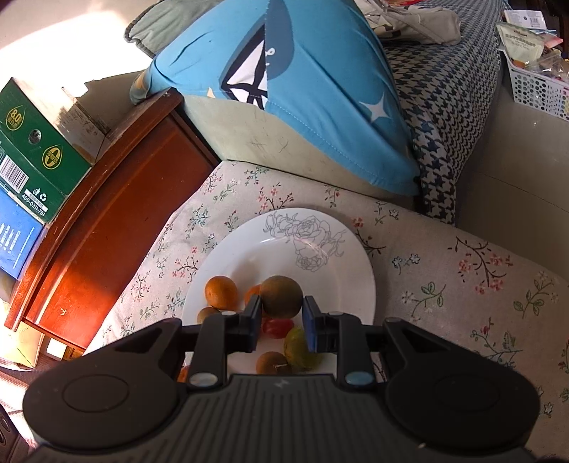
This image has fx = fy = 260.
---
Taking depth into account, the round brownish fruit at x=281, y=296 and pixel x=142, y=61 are 78.3 cm apart.
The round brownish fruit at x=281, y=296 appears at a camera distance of 13.4 cm.
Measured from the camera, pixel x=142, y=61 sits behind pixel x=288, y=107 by 34.8 cm.
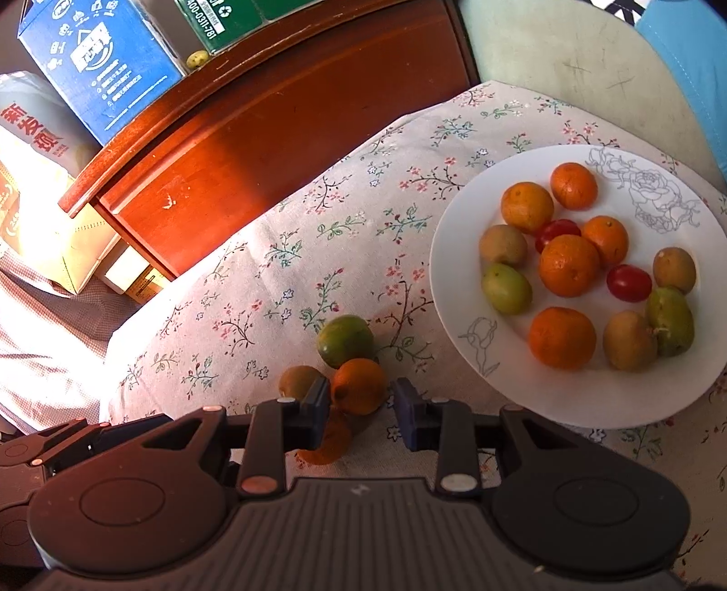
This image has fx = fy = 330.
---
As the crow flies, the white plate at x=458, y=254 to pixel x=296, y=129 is 22.1 cm.
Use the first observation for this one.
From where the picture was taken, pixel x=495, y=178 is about 50.7 cm away.
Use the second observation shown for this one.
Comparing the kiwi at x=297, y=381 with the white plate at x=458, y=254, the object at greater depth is the white plate.
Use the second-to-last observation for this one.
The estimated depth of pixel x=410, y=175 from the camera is 22.8 cm.
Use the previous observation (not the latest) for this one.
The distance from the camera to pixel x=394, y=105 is 18.2 cm.
